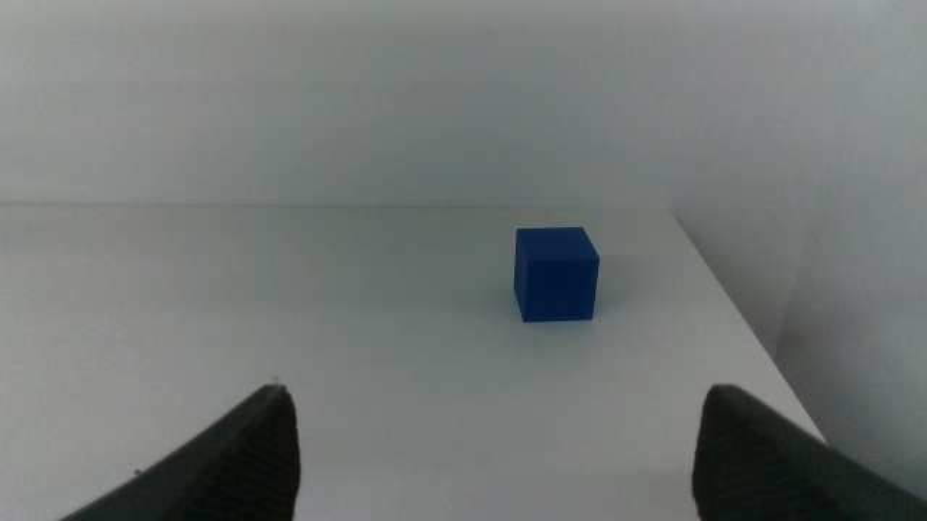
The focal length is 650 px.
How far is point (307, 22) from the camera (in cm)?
57.2
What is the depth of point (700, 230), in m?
0.675
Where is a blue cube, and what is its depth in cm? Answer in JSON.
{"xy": [554, 272], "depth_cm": 45.1}
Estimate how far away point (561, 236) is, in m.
0.479
